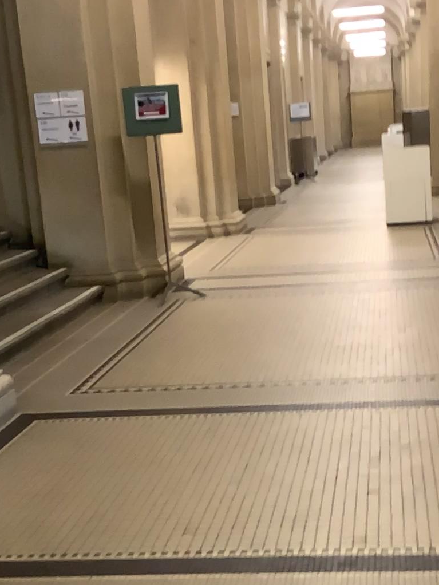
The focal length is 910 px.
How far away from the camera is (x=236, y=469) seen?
3910mm

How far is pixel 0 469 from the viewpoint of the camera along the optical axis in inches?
163

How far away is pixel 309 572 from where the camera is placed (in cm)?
297

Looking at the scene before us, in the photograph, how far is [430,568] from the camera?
9.54ft

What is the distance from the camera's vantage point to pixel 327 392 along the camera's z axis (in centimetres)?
483

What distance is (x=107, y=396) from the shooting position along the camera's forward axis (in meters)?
5.02

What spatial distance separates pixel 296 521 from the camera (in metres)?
3.35

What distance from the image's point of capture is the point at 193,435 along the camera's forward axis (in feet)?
14.4

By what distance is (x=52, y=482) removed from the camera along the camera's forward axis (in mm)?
3926
